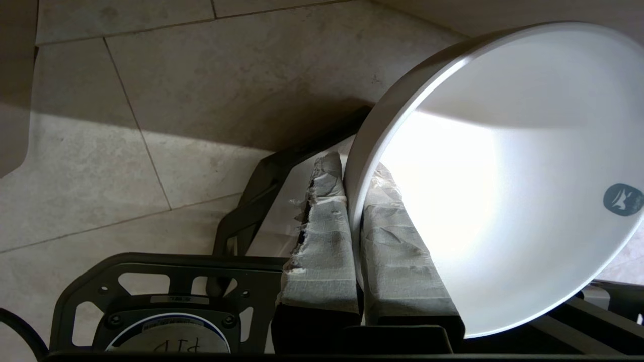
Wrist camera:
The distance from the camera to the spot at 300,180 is 46.8 centimeters.
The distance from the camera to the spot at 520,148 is 13.7 centimeters.
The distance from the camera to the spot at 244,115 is 63.8 centimeters.
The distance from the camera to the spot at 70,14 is 50.6 centimeters.
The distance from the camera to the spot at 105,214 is 64.0 centimeters.
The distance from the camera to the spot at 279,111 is 65.4 centimeters.
